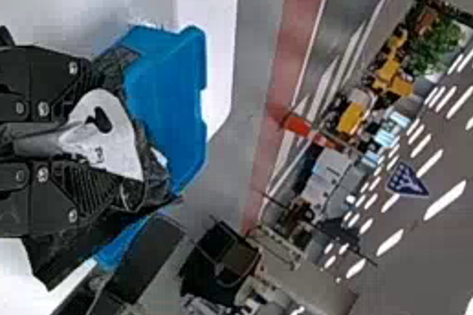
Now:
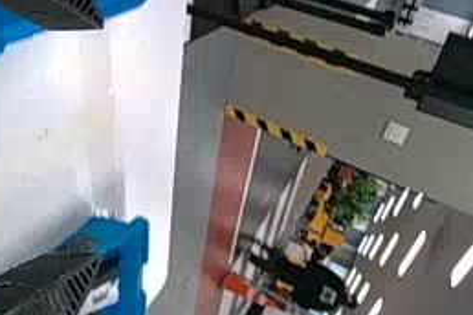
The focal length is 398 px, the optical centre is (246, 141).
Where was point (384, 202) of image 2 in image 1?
[463, 53]
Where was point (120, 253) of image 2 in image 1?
[170, 70]
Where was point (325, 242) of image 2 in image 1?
[392, 91]
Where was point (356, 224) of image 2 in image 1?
[428, 74]
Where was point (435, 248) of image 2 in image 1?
out of view
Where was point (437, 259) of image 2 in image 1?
out of view
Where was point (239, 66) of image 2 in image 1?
out of view
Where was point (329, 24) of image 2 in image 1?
out of view
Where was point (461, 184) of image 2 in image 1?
out of view
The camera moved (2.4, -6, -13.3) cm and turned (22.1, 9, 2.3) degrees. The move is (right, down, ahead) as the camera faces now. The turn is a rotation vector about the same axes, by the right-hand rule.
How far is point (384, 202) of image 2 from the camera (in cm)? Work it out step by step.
Match in image 1: (463, 53)
Lens distortion: small
Corrected for the turn = (463, 53) rotated by (-22.1, -9, -2.3) degrees = (385, 203)
Disparity in x = 385 − 384 = 1 px, too small to triangulate
Depth by eye ≈ 1094.2 cm
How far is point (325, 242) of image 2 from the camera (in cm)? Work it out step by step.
Match in image 1: (392, 91)
Lens distortion: small
Corrected for the turn = (392, 91) rotated by (-22.1, -9, -2.3) degrees = (327, 242)
Disparity in x = 327 − 325 = 2 px, too small to triangulate
Depth by eye ≈ 1026.1 cm
